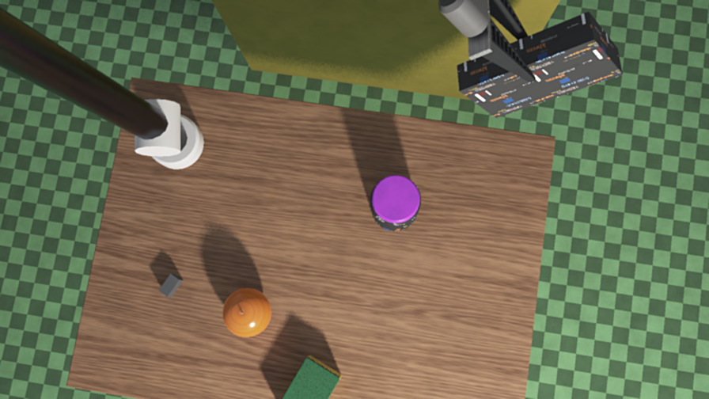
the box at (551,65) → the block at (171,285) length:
26 inches
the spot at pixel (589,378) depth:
70 inches
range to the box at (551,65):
29 inches
